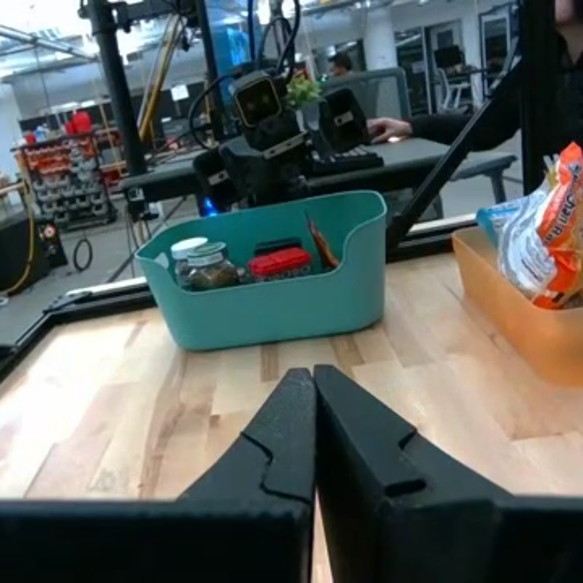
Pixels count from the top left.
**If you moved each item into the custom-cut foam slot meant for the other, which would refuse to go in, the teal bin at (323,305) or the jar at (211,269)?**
the teal bin

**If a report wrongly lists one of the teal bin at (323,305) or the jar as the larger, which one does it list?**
the jar

